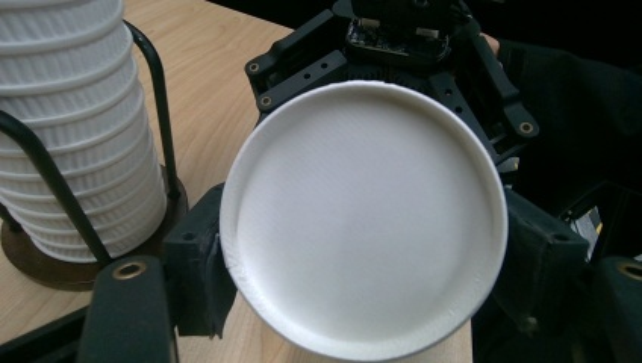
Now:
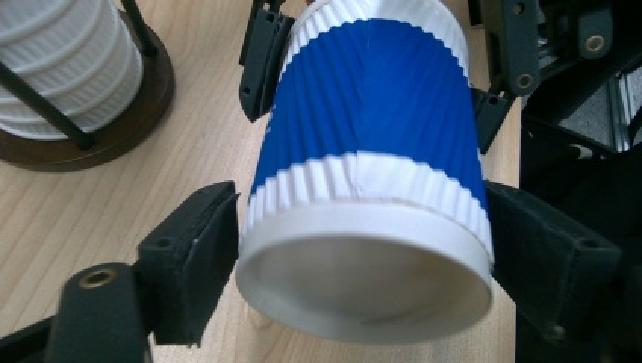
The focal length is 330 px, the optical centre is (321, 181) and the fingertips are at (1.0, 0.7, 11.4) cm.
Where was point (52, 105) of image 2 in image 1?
[89, 222]
